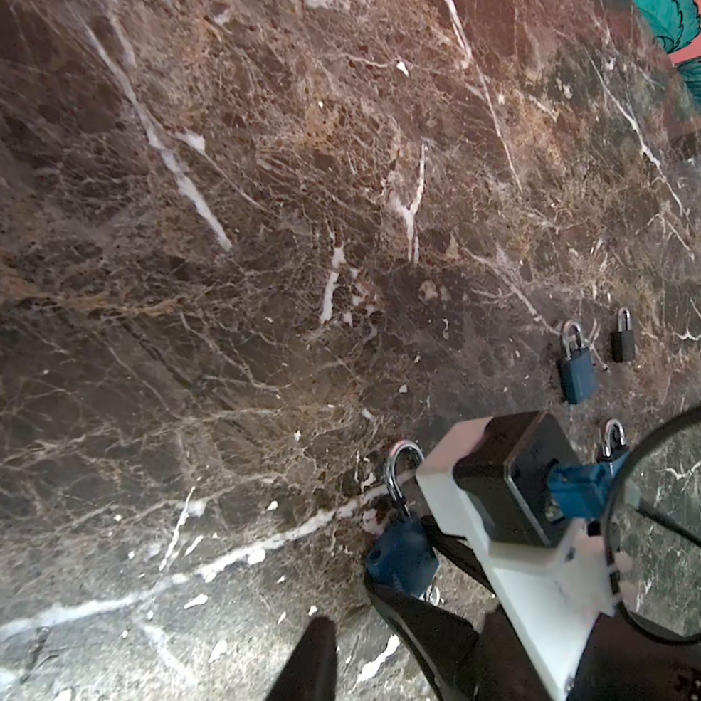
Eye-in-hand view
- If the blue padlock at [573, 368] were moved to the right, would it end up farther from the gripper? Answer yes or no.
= Yes
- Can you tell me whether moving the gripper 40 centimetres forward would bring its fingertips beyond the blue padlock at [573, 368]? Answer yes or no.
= Yes
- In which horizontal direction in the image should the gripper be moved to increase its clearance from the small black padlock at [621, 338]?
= left
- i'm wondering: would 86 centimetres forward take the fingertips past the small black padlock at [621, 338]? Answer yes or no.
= Yes
